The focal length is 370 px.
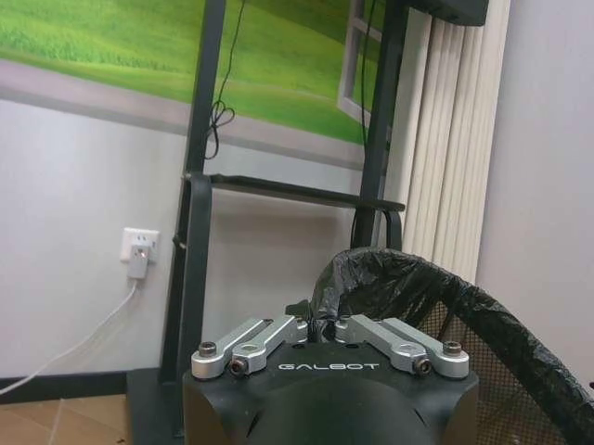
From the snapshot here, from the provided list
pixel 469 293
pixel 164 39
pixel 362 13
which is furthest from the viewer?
pixel 362 13

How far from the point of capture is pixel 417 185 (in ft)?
3.678

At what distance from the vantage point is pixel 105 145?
2.899 feet

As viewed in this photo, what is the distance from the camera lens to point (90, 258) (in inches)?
35.20

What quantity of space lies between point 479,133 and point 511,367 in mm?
1119

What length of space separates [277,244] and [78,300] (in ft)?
1.771

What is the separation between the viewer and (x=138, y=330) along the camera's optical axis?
958 mm

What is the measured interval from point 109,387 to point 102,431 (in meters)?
0.152

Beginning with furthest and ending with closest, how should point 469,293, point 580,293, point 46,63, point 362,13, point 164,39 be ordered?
1. point 362,13
2. point 580,293
3. point 164,39
4. point 46,63
5. point 469,293

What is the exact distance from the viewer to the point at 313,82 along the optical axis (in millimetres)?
1100

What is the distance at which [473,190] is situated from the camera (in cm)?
121.8

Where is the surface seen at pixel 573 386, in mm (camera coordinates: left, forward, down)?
(-186, 246, 106)

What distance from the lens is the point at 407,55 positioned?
1141mm

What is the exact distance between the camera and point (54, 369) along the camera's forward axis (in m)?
0.885

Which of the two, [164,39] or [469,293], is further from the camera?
[164,39]

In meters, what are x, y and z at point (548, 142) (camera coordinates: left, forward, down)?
(-0.766, 1.112, -0.267)

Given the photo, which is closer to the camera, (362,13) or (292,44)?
(292,44)

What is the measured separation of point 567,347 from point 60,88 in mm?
1477

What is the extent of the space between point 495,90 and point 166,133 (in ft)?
3.492

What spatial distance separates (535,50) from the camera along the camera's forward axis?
3.836ft

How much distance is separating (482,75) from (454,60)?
0.412ft

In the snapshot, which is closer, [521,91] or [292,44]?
[292,44]

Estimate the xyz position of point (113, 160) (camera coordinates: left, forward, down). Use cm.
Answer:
(45.6, 89.4, -16.8)
